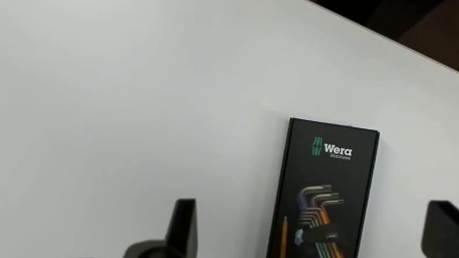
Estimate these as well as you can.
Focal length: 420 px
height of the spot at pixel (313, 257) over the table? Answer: Its height is 1.3 in.
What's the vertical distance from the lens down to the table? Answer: It's 19.6 in up.
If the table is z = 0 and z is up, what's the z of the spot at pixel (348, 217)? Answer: It's 1.3 in up.
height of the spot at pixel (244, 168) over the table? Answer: It's 0.0 in up.
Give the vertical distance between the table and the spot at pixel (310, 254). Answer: Its height is 1.3 in.
